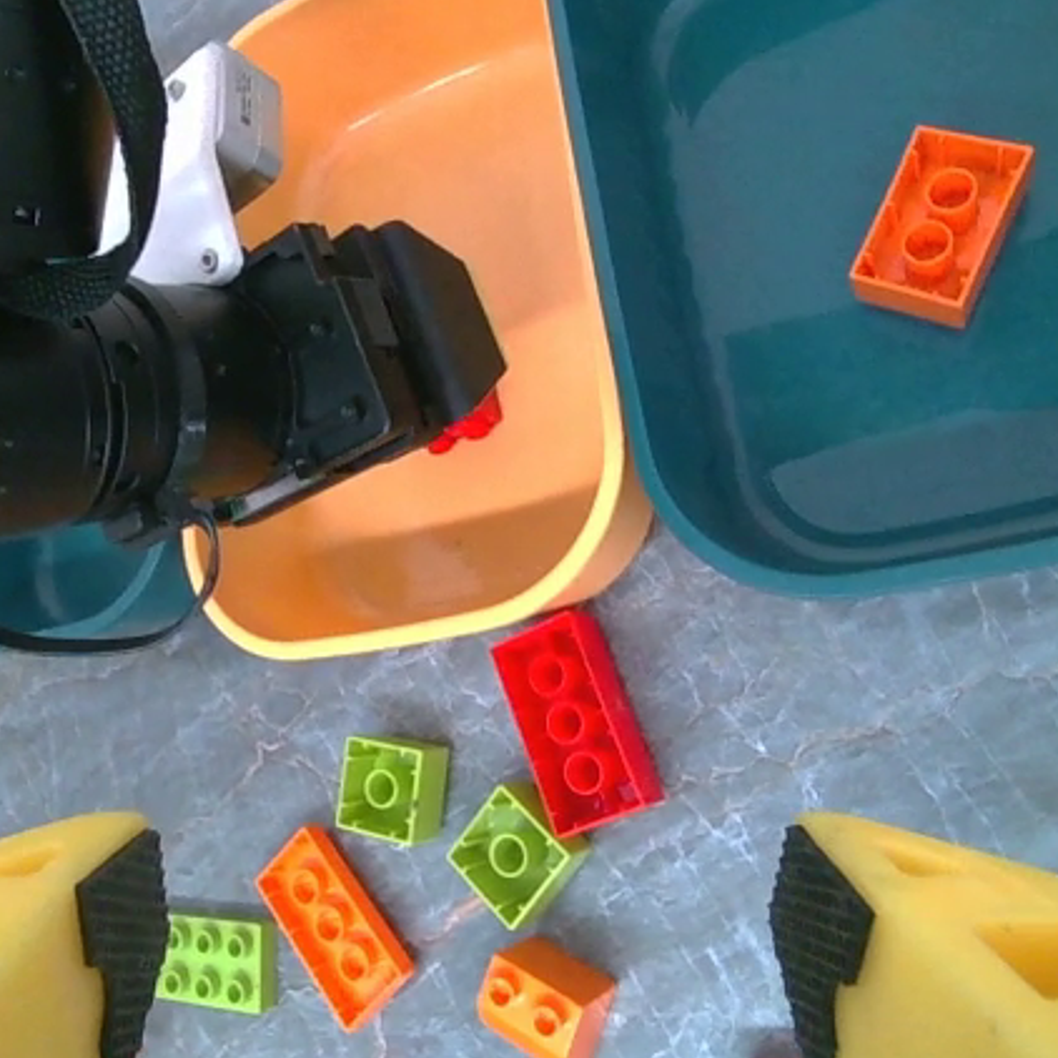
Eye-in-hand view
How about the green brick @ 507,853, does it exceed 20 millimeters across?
Yes.
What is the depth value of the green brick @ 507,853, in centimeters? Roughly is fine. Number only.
31
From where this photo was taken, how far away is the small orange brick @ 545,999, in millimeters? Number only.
288
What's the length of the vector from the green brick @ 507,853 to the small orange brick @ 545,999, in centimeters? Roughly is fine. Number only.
4
